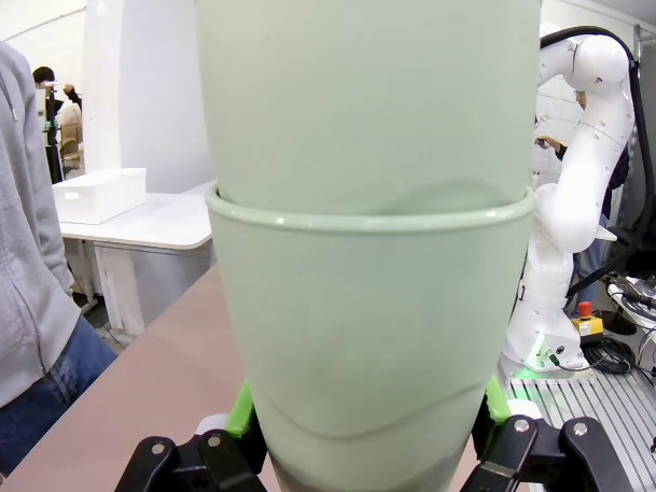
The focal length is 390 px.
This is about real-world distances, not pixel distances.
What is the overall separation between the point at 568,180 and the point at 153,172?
7.133ft

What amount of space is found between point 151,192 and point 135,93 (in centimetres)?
60.6

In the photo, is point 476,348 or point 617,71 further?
point 617,71

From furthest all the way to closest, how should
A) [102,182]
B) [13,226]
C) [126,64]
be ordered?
[126,64] > [102,182] > [13,226]

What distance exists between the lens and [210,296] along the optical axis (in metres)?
0.770

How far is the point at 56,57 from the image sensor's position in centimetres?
255.3

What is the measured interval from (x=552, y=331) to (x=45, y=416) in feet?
3.332

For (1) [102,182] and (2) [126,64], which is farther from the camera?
(2) [126,64]

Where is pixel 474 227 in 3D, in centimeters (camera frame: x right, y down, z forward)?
(2.4, -0.3, 6.1)

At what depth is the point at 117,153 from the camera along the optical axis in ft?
6.094

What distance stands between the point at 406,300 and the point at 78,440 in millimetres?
510

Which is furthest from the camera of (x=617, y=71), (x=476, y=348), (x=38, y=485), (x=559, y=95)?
(x=559, y=95)

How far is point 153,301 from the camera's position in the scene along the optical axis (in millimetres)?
2101

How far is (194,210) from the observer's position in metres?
1.434

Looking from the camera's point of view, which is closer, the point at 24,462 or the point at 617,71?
the point at 24,462

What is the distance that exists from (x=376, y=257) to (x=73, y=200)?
4.900 ft

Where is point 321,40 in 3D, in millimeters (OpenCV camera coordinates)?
(-1, -30, 51)

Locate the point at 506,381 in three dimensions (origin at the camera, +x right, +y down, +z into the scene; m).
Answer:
(0.383, 0.289, 0.743)

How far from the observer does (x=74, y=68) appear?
2593 mm

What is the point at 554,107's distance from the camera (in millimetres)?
3092

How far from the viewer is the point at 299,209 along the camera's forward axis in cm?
6.3

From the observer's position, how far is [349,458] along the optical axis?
85 mm

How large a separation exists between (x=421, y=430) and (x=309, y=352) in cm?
3.5
